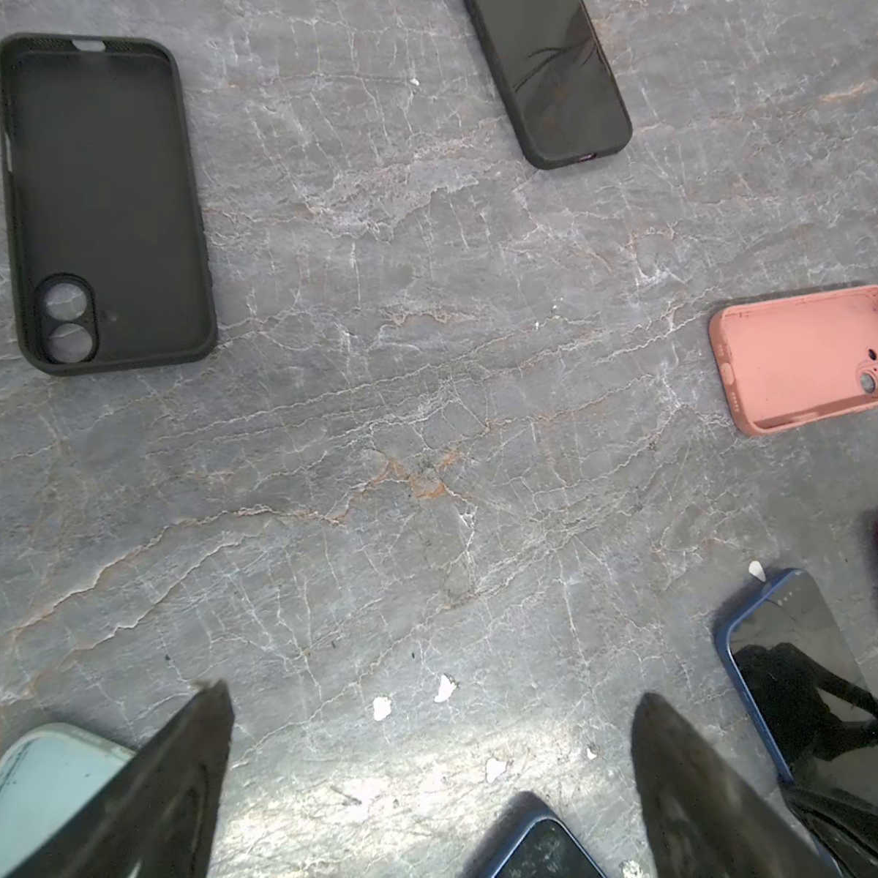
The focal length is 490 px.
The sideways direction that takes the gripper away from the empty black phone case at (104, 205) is right.
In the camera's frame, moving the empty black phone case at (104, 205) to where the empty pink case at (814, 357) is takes 39.3 cm to the right, 5.1 cm down and 9.3 cm forward.
